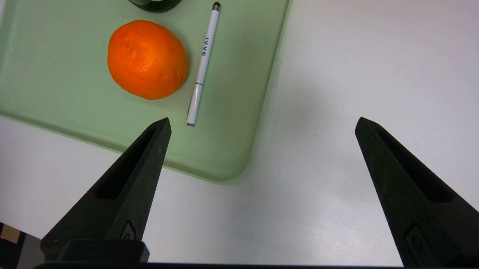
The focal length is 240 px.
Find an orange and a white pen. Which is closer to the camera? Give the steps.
Orange: pixel (147, 61), depth ≈ 21.0 cm
White pen: pixel (215, 12), depth ≈ 26.2 cm
Comparison: 21.0 < 26.2
Closer: orange
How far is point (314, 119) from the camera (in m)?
0.245
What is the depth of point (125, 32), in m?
0.211
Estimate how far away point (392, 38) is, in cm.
23.3
